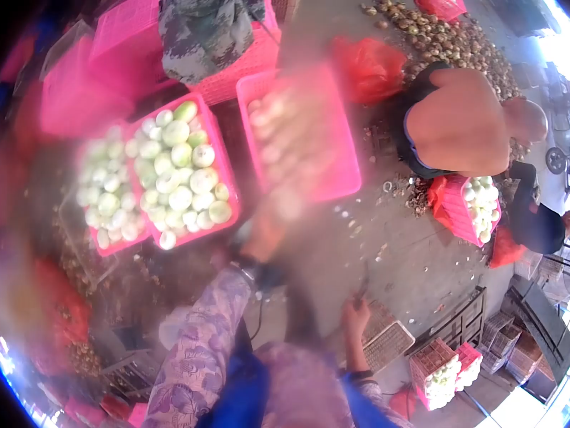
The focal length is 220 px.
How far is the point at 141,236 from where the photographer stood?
75.2cm

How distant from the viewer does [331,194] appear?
106.9cm

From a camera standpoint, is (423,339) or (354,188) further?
(423,339)

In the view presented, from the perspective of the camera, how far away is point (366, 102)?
95.5 cm

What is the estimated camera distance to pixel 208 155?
27.67 inches

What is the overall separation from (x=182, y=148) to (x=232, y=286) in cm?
49.3

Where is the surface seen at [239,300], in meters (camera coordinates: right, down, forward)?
(-0.092, 0.171, 0.406)

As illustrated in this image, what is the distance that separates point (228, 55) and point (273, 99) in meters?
0.38

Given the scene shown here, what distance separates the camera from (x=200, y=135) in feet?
2.31

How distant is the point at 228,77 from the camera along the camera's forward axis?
72.9cm

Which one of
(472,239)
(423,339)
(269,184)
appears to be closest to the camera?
(269,184)

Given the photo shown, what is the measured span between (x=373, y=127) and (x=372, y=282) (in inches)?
37.69

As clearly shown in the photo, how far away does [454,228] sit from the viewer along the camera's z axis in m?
1.18

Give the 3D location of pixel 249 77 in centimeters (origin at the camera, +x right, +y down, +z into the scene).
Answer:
(-14.0, -51.1, 70.2)

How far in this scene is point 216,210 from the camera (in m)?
0.71

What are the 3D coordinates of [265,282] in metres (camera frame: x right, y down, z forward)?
(-0.113, 0.388, 1.200)

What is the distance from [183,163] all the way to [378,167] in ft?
3.21

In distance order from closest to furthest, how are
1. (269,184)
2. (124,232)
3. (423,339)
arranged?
(124,232) → (269,184) → (423,339)

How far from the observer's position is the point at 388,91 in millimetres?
973

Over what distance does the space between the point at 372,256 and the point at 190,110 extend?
4.037ft

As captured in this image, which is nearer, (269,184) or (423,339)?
(269,184)

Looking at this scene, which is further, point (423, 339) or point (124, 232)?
point (423, 339)

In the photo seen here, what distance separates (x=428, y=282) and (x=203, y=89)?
71.72 inches
